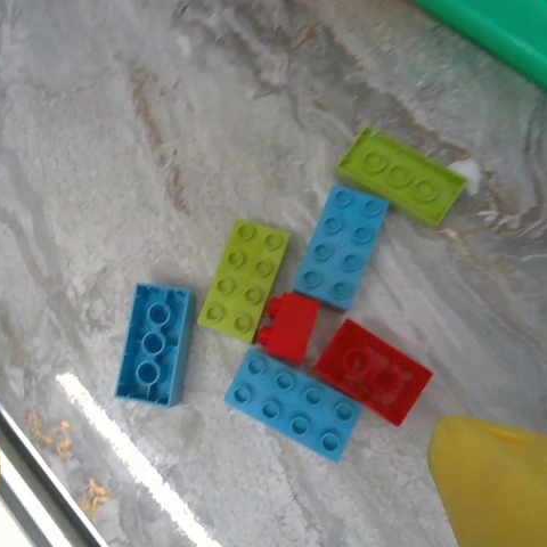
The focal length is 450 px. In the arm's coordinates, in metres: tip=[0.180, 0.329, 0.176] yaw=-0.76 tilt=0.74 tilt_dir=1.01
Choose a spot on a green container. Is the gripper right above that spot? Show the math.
Green container: pixel (527, 33)
Where the gripper would land: (263, 419)
Gap right in the picture ≈ 0.147 m
Gap up in the picture ≈ 0.187 m
Picture right, in the arm's axes = (cos(yaw), sin(yaw)) = (cos(-0.76), sin(-0.76)) = (0.725, -0.689)
Picture up, in the arm's axes = (-sin(yaw), cos(yaw)) = (0.689, 0.725)
Move = gap right × picture right + gap up × picture up = 0.147 × (0.725, -0.689) + 0.187 × (0.689, 0.725) = (0.235, 0.034) m
New position = tip + move = (0.180, 0.329) + (0.235, 0.034) = (0.415, 0.363) m
Distance to move = √(0.235² + 0.034²) = 0.237 m
Lined up (within 0.02 m)? 0.237 ≥ 0.02, so no
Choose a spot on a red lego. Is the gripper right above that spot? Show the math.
Red lego: pixel (361, 365)
Where the gripper would land: (263, 419)
Gap right in the picture ≈ 0.051 m
Gap up in the picture ≈ 0.025 m
Picture right, in the arm's axes = (cos(yaw), sin(yaw)) = (cos(-0.76), sin(-0.76)) = (0.725, -0.689)
Picture up, in the arm's axes = (-sin(yaw), cos(yaw)) = (0.689, 0.725)
Move = gap right × picture right + gap up × picture up = 0.051 × (0.725, -0.689) + 0.025 × (0.689, 0.725) = (0.054, -0.017) m
New position = tip + move = (0.180, 0.329) + (0.054, -0.017) = (0.234, 0.312) m
Distance to move = √(0.054² + (-0.017)²) = 0.057 m
Lined up (within 0.02 m)? 0.057 ≥ 0.02, so no
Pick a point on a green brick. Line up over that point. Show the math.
Green brick: pixel (380, 164)
Where the gripper would land: (263, 419)
Gap right in the picture ≈ 0.074 m
Gap up in the picture ≈ 0.138 m
Picture right, in the arm's axes = (cos(yaw), sin(yaw)) = (cos(-0.76), sin(-0.76)) = (0.725, -0.689)
Picture up, in the arm's axes = (-sin(yaw), cos(yaw)) = (0.689, 0.725)
Move = gap right × picture right + gap up × picture up = 0.074 × (0.725, -0.689) + 0.138 × (0.689, 0.725) = (0.149, 0.049) m
New position = tip + move = (0.180, 0.329) + (0.149, 0.049) = (0.329, 0.378) m
Distance to move = √(0.149² + 0.049²) = 0.157 m
Lined up already (within 0.02 m)? 0.157 ≥ 0.02, so no
